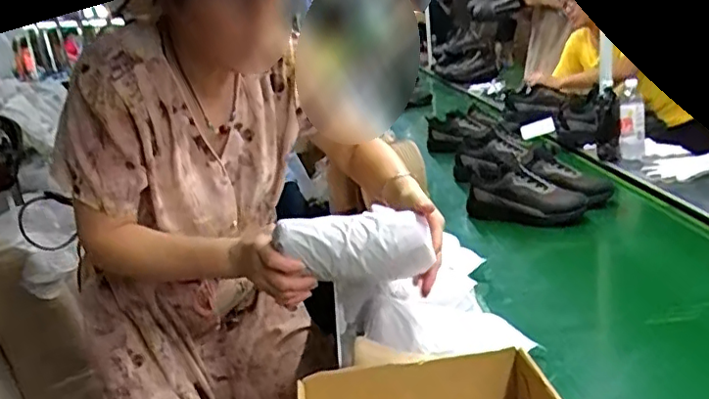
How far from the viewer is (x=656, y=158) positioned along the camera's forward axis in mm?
1736

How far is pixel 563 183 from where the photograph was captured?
1504mm

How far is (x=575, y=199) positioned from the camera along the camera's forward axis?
136.7cm

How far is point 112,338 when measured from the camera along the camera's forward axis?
109.0 centimetres

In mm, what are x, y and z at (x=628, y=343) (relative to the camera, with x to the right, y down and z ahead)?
(436, 230, 965)

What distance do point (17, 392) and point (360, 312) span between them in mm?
1096

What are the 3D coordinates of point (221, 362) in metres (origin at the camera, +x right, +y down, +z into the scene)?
(-0.270, 0.332, 1.234)

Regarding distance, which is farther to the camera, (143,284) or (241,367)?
(241,367)

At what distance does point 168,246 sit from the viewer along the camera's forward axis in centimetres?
90.9

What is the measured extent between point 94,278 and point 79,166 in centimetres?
31.0

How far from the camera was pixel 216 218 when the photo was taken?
101.5 centimetres

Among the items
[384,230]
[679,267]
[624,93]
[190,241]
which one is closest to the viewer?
[384,230]

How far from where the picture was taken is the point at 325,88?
44.15 inches

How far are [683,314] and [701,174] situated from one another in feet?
2.271

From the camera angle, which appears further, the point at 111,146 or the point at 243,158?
the point at 243,158

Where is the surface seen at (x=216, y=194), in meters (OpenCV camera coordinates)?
(-0.225, -0.009, 0.990)

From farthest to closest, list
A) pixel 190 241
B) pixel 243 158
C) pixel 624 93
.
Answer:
pixel 624 93 → pixel 243 158 → pixel 190 241

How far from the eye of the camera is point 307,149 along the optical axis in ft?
9.011

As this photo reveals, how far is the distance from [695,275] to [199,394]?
0.957m

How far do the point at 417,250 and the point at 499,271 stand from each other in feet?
1.714

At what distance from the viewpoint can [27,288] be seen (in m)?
1.378

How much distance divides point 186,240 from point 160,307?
28.0cm

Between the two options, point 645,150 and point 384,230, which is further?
point 645,150
